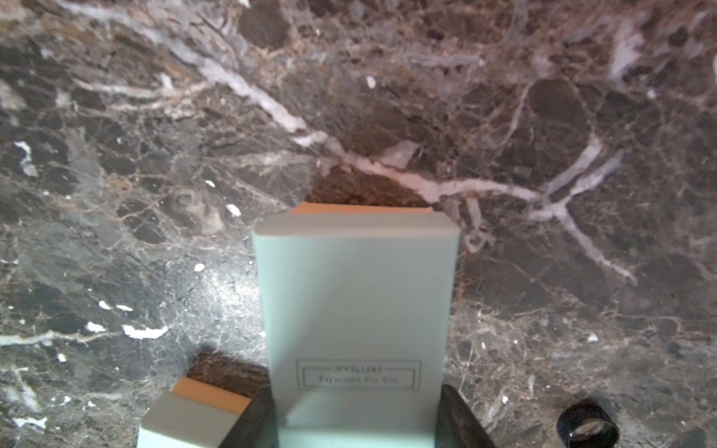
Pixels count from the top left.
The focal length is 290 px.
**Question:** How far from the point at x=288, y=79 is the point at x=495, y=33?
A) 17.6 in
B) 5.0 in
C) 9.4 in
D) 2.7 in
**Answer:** D

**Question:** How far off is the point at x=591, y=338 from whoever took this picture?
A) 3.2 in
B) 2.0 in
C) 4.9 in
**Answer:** C

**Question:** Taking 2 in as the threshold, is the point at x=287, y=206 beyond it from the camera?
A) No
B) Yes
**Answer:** B

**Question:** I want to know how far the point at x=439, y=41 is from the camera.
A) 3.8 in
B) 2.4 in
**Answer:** A

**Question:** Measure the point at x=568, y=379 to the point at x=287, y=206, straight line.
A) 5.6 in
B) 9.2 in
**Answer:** A

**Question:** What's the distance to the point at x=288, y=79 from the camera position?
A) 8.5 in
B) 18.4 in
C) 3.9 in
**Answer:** C

